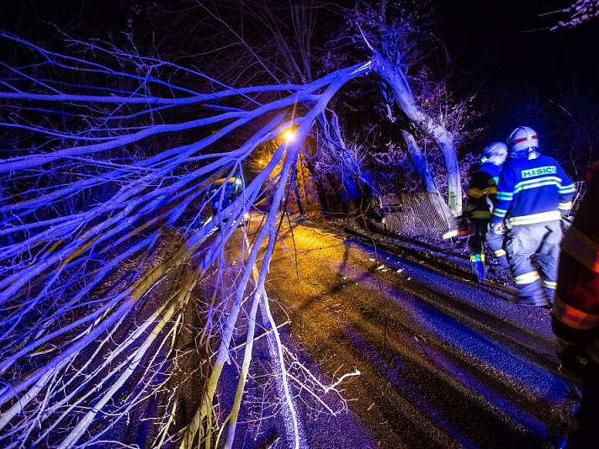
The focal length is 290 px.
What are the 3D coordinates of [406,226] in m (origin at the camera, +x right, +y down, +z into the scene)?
(3.11, 0.06, 8.40)

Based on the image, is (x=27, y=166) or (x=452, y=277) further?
(x=452, y=277)

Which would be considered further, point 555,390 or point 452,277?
point 452,277

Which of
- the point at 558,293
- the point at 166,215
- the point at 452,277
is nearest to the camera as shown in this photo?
the point at 558,293

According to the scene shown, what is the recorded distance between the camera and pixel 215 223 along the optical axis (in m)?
2.22

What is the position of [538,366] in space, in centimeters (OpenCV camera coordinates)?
(222, 132, 270)

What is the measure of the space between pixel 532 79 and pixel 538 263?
14072mm

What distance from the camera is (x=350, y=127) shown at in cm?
1248

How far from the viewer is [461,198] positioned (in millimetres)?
7381

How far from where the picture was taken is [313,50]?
1023cm

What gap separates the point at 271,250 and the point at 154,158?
3.66 feet

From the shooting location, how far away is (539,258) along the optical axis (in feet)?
11.8

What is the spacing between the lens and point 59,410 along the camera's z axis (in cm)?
324

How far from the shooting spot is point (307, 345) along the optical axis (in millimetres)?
3630

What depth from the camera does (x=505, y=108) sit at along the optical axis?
12955 millimetres

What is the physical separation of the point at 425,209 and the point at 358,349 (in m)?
5.34

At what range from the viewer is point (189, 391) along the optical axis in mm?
3132

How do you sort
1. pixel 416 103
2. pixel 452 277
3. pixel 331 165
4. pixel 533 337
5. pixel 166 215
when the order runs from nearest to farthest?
pixel 166 215, pixel 533 337, pixel 452 277, pixel 416 103, pixel 331 165

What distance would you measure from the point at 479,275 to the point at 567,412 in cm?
240

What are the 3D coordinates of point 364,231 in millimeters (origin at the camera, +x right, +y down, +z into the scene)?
(2130, 236, 9440)

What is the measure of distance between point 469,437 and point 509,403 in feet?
1.73

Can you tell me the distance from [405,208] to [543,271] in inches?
189
